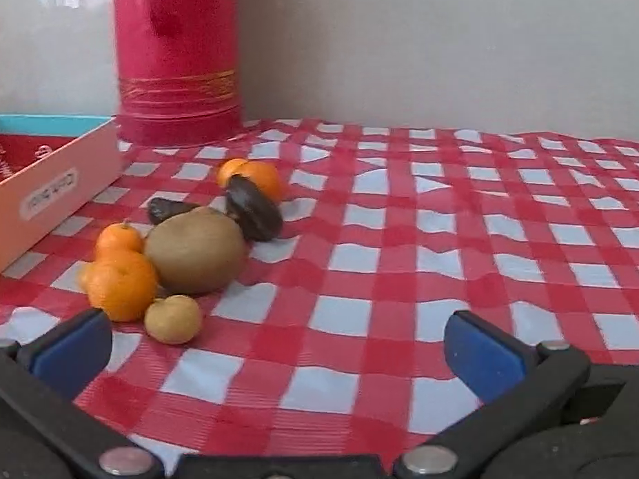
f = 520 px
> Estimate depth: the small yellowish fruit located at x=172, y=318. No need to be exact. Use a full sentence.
The z-distance from the camera to the small yellowish fruit located at x=172, y=318 is 0.24 metres.
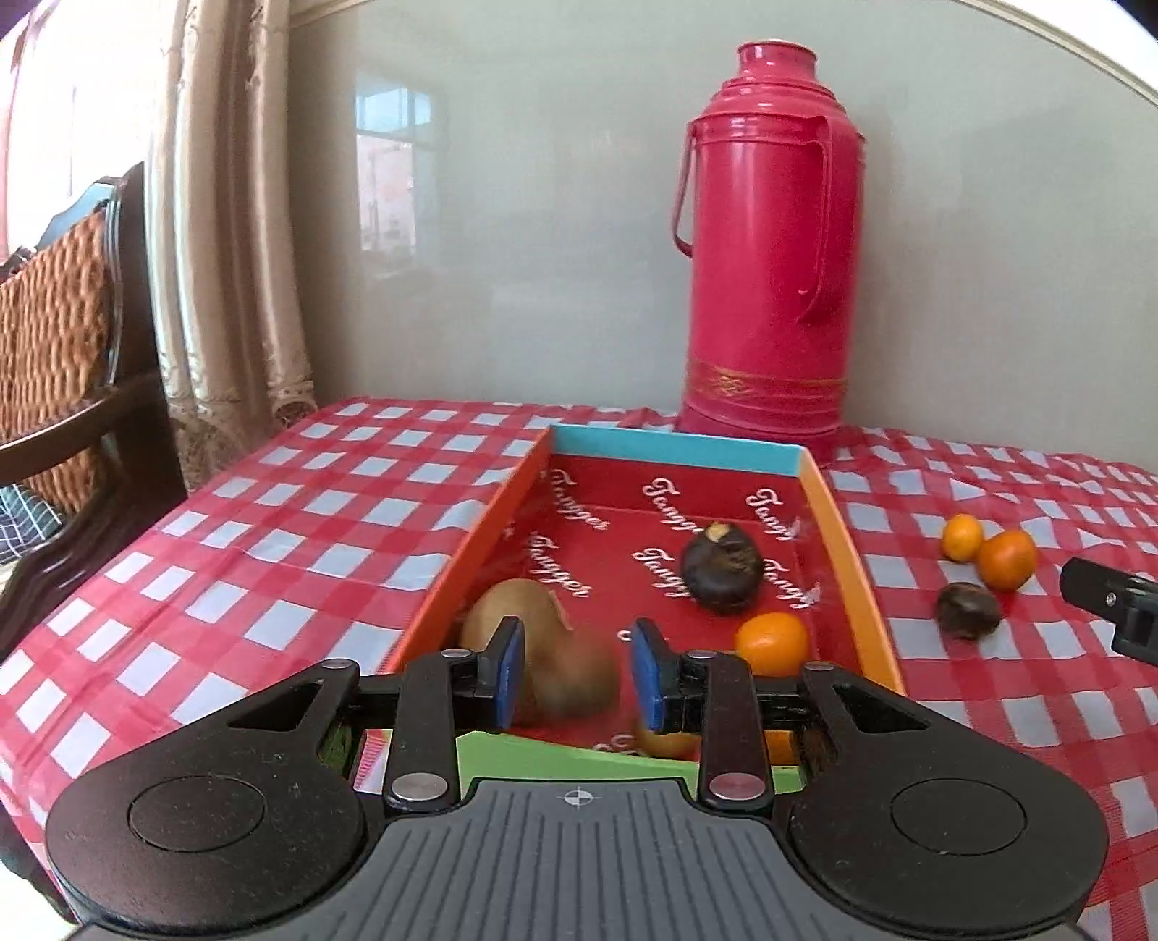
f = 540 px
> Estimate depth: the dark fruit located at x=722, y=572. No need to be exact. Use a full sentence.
The z-distance from the camera to the dark fruit located at x=722, y=572 is 0.26 metres.
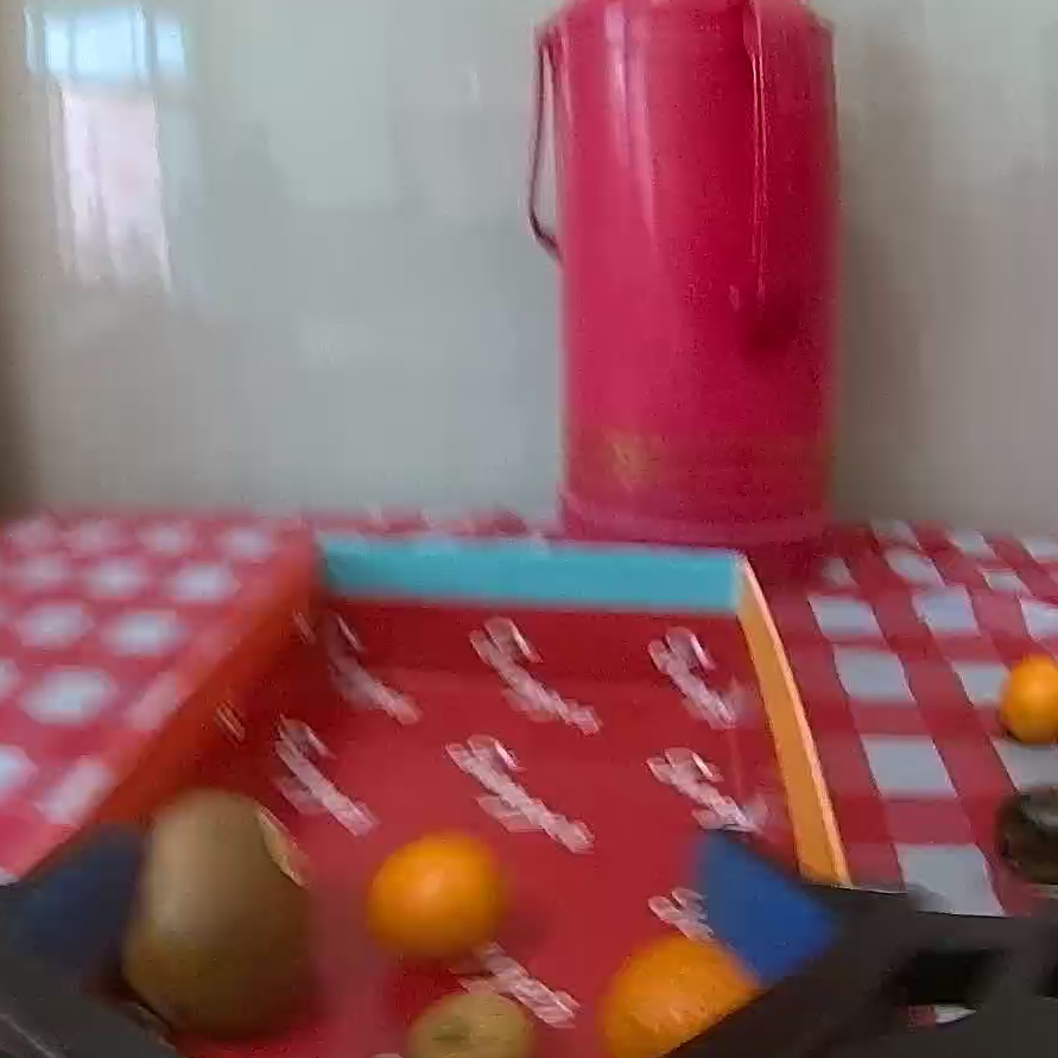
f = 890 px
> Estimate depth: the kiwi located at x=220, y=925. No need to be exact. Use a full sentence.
The z-distance from the camera to the kiwi located at x=220, y=925 is 0.18 metres.
